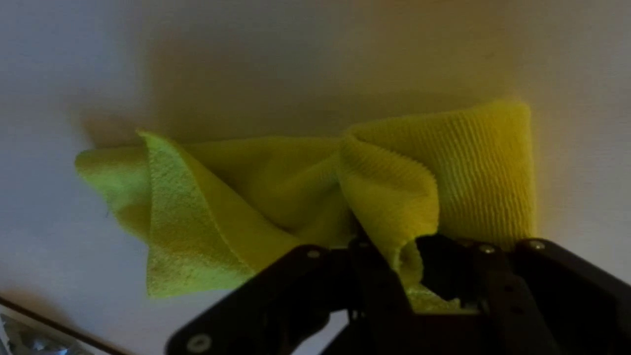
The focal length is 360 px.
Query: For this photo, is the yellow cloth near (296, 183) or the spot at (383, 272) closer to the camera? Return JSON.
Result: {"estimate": "spot at (383, 272)"}
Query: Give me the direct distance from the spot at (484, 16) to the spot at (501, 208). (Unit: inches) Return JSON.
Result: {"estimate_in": 2.8}
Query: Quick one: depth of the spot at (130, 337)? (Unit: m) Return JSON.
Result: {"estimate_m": 0.366}
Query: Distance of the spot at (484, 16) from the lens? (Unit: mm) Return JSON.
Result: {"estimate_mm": 131}
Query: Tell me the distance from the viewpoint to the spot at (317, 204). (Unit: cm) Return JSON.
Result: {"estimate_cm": 17.4}
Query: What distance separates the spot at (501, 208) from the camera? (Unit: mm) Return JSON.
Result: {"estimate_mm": 135}
